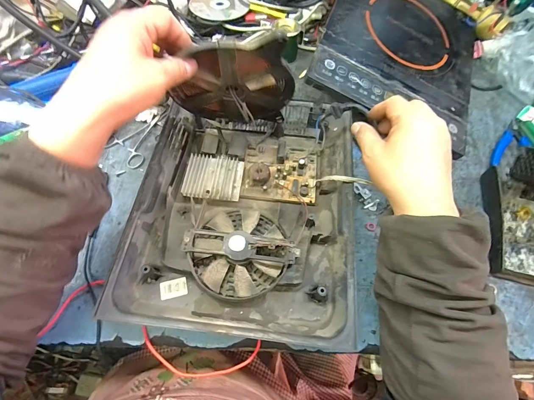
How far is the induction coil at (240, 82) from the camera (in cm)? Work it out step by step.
Opposite edges: (170, 90), (294, 90)
True span: about 16.0 cm
Apparent span = 294 - 170 = 124 px
Focal length: about 300 px
Depth = focal length * true span / apparent span = 300 * 16.0 / 124 = 38.7 cm
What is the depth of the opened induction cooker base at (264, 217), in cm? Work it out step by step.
Opposite edges: (96, 310), (376, 311)
True span: about 38.0 cm
Apparent span = sqrt((376 - 96)^2 + (311 - 310)^2) = 280 px
Depth = focal length * true span / apparent span = 300 * 38.0 / 280 = 40.7 cm
